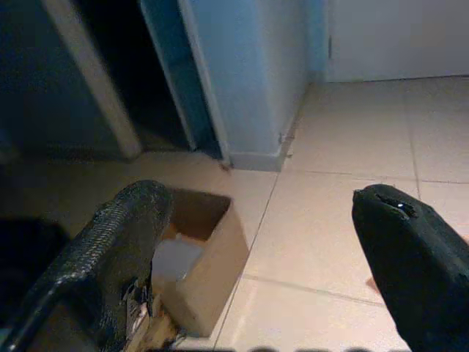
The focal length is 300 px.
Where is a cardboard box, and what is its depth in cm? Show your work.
Location: (222, 262)
Edges: (198, 335), (213, 194)
Size in pixels = sqrt((213 - 198)**2 + (335 - 194)**2) = 142 px
Actual size ~ 39.1 cm
Distance from the camera = focal length * actual size / size in pixels = 300 * 39.1 / 142 = 82.6 cm
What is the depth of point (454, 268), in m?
0.06
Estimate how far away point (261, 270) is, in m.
0.95
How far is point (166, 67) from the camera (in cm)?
121.9
